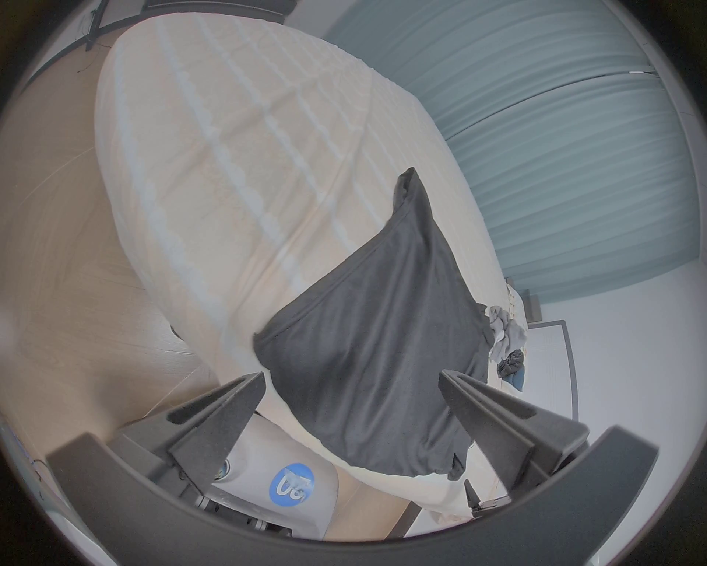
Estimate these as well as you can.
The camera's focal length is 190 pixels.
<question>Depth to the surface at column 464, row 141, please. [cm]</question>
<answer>About 108.6 centimeters.</answer>
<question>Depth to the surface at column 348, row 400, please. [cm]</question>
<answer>About 16.5 centimeters.</answer>
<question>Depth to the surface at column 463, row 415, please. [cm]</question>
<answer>About 6.5 centimeters.</answer>
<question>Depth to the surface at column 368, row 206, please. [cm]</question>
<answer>About 24.5 centimeters.</answer>
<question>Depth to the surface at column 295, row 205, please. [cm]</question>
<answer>About 17.2 centimeters.</answer>
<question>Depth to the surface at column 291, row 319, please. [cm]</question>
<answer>About 14.5 centimeters.</answer>
